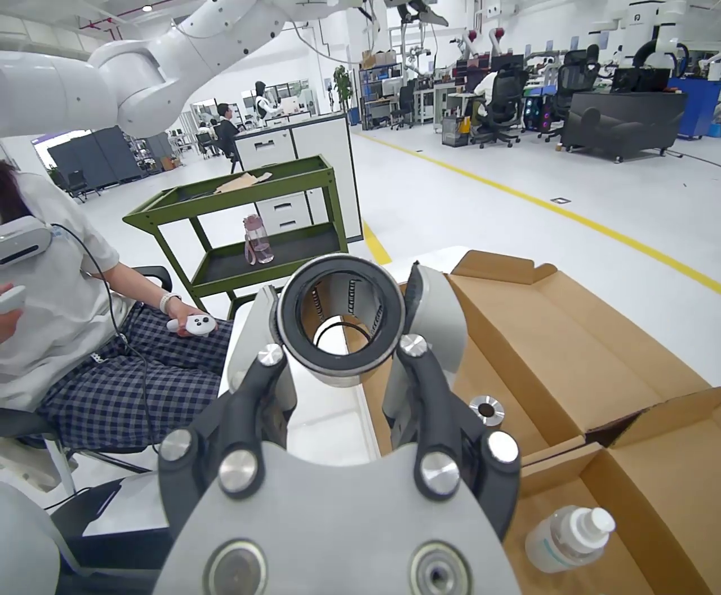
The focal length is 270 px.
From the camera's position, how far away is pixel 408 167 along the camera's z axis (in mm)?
3605

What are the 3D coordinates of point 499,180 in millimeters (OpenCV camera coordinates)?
(1563, -1110, 2724)

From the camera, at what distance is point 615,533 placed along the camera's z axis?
0.224m

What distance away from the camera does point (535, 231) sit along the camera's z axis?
1.824m

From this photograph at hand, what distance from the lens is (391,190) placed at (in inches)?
116.54

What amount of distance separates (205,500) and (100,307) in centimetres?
73.9

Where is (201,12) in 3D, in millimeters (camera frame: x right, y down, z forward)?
(-215, -403, 363)

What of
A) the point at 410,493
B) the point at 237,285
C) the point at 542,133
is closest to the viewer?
the point at 410,493

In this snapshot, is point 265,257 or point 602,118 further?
point 602,118

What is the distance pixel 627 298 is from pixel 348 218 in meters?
1.702

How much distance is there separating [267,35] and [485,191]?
2.623 m

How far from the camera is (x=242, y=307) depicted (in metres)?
0.668

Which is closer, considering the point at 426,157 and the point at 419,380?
the point at 419,380

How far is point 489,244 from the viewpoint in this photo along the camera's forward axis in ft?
5.863

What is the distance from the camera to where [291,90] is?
18.298 ft

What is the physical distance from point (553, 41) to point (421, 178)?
13.109ft

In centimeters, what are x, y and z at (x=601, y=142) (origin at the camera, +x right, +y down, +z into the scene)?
(281.0, -160.0, 272.6)

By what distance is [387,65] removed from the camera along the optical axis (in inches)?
209.98

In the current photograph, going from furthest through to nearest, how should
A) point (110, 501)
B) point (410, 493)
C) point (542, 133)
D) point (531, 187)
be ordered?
point (542, 133)
point (531, 187)
point (110, 501)
point (410, 493)

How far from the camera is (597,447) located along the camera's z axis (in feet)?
0.777

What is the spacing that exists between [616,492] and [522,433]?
104 millimetres

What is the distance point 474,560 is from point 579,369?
40.3cm
